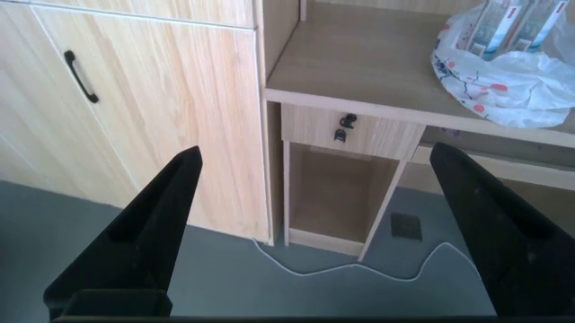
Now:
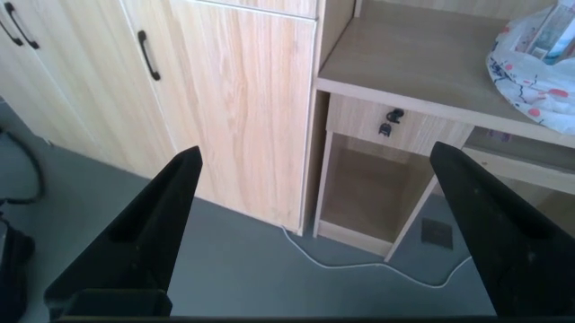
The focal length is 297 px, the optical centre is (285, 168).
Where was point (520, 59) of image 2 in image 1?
[461, 57]
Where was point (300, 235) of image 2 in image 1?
[272, 245]
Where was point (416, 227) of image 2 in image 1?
[385, 223]
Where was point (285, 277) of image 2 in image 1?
[260, 291]
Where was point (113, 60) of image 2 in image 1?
[42, 84]
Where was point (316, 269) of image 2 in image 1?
[291, 278]
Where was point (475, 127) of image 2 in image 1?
[427, 127]
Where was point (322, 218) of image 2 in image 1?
[291, 226]
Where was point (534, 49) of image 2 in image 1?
[473, 45]
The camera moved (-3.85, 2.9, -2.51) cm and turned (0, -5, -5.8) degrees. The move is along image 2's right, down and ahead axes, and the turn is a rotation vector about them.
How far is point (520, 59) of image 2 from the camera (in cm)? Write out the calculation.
Same point in image 1: (461, 57)
Lens distortion: small
With the camera's turn undone = (461, 57) rotated by (0, 5, 5.8) degrees = (509, 71)
Shift in y = 71 − 59 = 12 px
Pixels from centre = 71 − 168 = -97 px
Depth = (focal length × move down − pixels from centre × move ahead) ÷ shift = (297 × 2.9 − (-97) × (-2.51)) ÷ 12 = (861.3 − 243.47) ÷ 12 = 617.83 ÷ 12 = 51.5 cm
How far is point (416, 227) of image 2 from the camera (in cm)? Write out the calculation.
Same point in image 1: (385, 223)
Lens distortion: small
With the camera's turn undone = (385, 223) rotated by (0, 5, 5.8) degrees = (408, 236)
Shift in y = 236 − 227 = 9 px, too small to triangulate
Estimated depth ≈ 112.7 cm
